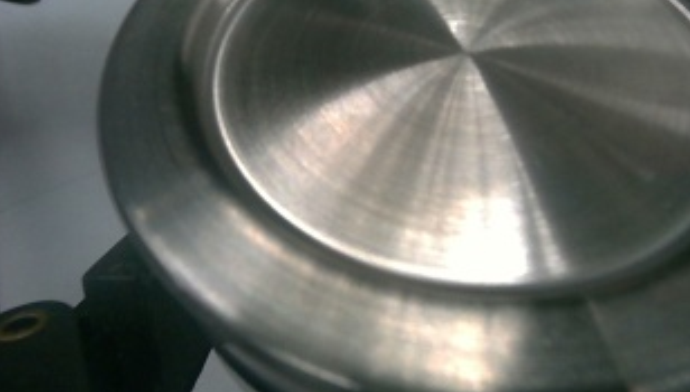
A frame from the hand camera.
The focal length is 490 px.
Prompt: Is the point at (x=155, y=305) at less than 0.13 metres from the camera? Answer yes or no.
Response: Yes.

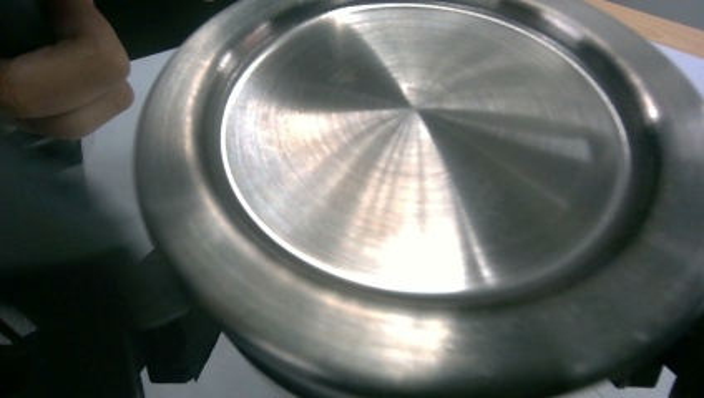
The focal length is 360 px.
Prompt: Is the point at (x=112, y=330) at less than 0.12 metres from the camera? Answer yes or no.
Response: Yes.

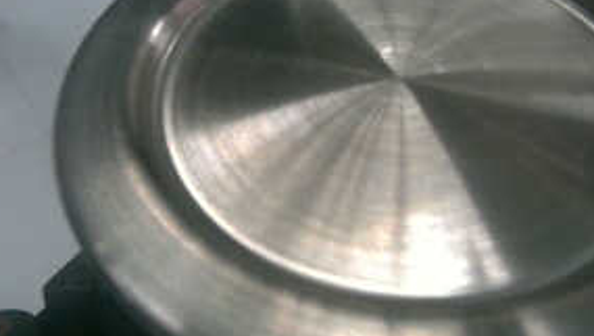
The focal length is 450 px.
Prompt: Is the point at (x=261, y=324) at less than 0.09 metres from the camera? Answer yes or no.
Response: Yes.

